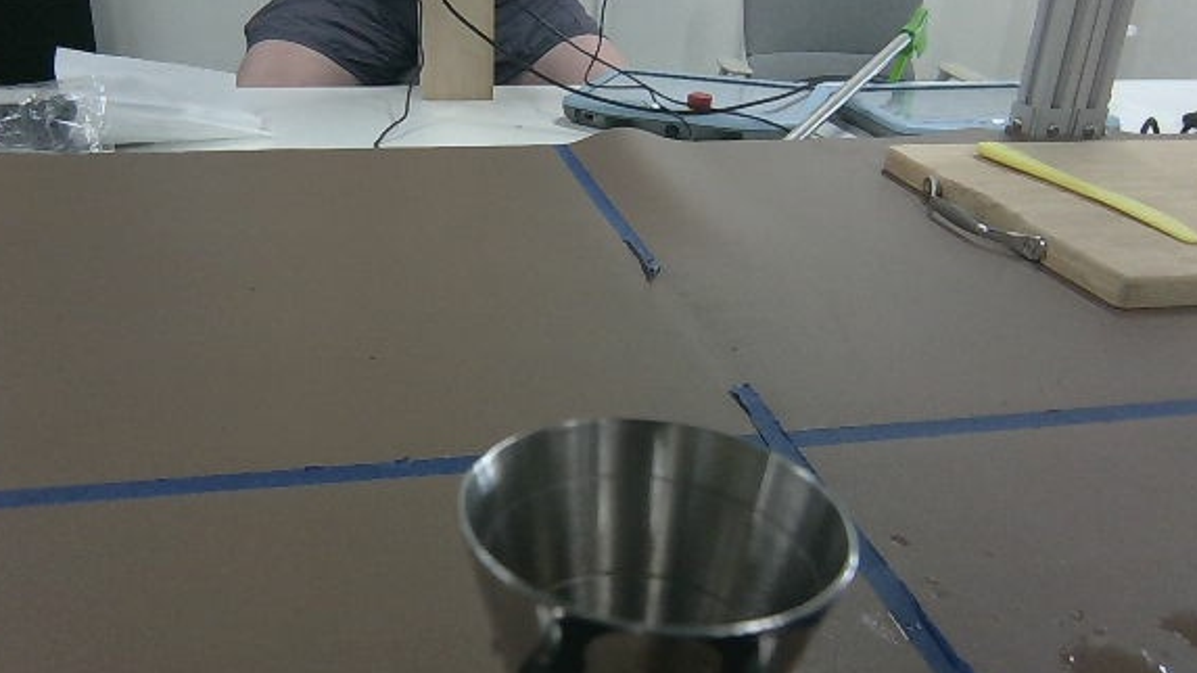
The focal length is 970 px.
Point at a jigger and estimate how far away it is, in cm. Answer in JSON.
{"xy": [661, 563], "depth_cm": 19.1}
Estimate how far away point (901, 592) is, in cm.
28.2
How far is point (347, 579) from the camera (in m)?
0.280
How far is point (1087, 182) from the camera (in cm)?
60.1
